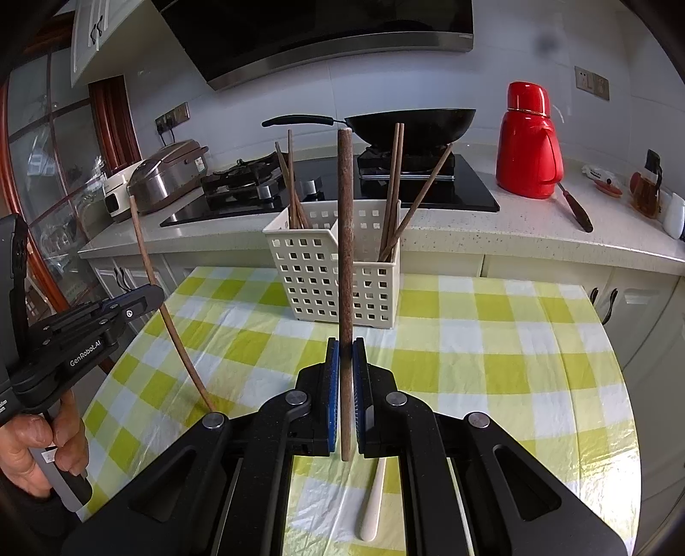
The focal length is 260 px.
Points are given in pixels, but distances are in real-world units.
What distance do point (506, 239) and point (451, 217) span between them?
0.09m

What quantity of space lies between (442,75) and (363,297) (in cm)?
80.1

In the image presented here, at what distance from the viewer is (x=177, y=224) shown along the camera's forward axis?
1.847ft

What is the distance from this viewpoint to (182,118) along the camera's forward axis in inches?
34.36

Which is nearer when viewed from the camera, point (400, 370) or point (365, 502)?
point (365, 502)

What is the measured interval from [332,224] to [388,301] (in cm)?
12.8

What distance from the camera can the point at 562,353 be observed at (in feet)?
0.83

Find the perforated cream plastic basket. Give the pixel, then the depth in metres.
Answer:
(317, 273), 0.309 metres

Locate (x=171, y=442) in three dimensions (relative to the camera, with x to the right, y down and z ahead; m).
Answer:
(-0.213, 0.196, 0.228)

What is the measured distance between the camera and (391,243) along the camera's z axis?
30.1 cm

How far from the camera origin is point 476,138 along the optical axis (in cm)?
71.6

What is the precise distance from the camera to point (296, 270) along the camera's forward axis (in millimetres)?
315

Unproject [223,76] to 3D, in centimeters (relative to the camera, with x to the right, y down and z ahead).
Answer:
(-43.4, -73.8, 65.5)

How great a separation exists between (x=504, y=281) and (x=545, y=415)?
0.24 m

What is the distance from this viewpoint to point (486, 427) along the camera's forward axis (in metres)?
0.06

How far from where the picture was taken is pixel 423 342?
31.6 centimetres

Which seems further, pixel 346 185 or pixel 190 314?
pixel 190 314

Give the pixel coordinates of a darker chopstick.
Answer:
[345, 239]

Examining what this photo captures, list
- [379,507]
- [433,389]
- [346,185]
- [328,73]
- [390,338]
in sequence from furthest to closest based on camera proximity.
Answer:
[328,73], [390,338], [433,389], [379,507], [346,185]
